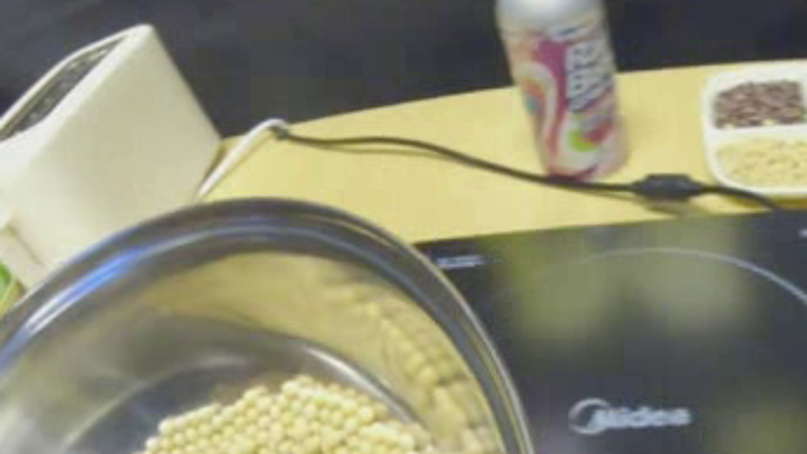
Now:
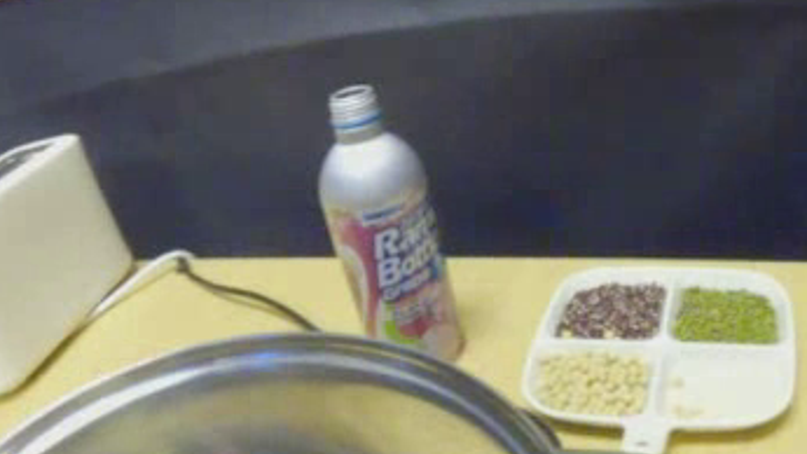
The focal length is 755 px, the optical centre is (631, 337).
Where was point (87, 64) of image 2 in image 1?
out of view
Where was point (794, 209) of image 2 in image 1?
out of view
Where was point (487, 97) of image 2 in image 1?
out of view
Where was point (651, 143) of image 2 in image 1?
out of view
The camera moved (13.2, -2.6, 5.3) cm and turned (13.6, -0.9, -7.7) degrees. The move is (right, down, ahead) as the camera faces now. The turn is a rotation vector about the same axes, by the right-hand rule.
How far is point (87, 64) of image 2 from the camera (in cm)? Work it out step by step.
In image 1: out of view, so can't triangulate
Estimated depth ≈ 60.6 cm
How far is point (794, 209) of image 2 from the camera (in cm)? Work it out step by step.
In image 1: out of view, so can't triangulate
Estimated depth ≈ 63.5 cm
